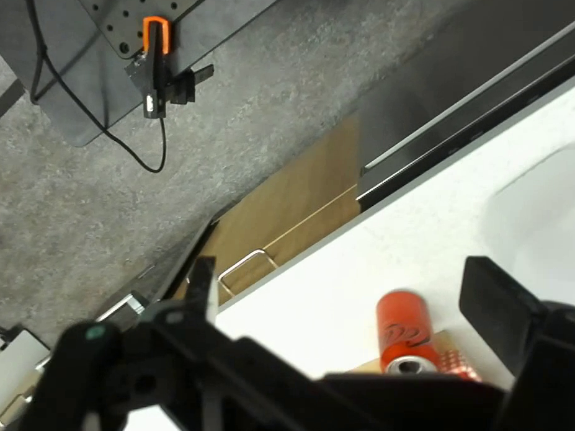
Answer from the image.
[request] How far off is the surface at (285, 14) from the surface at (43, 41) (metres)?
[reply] 1.027 m
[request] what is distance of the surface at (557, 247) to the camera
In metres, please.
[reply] 0.541 m
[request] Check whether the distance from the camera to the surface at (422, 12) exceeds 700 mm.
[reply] yes
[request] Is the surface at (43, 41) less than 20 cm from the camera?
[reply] no
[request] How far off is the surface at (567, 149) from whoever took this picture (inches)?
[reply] 20.4 in
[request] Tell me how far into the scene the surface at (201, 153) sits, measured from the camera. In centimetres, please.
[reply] 164.9 cm
